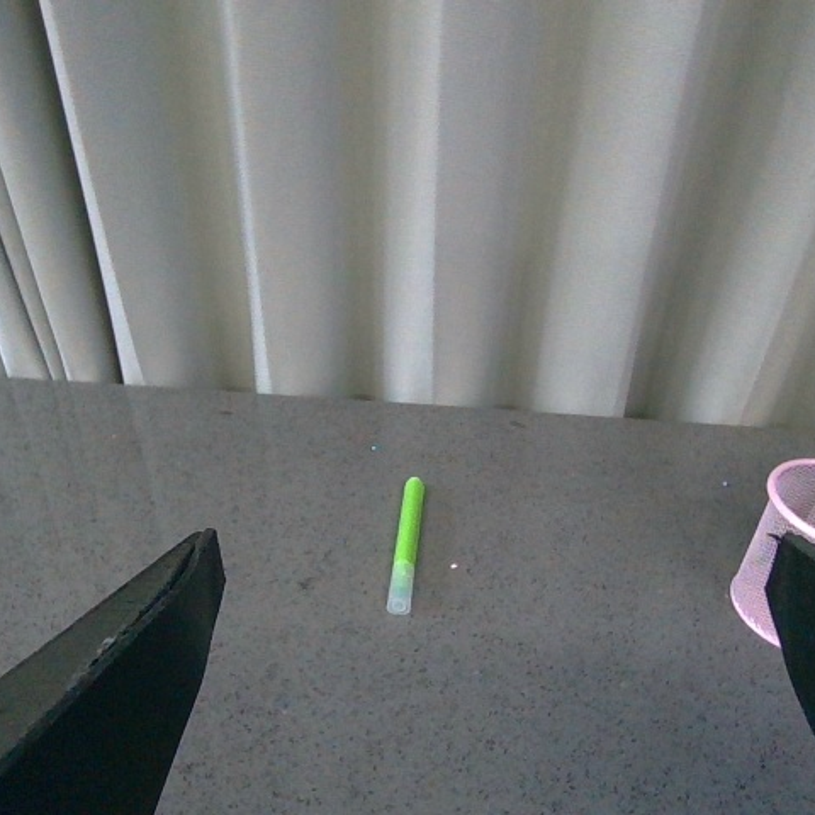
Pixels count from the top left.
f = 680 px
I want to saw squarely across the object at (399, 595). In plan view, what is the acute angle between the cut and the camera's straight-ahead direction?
85 deg
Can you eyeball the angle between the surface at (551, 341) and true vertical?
4 deg
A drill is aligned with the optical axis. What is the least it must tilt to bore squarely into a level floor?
60 deg
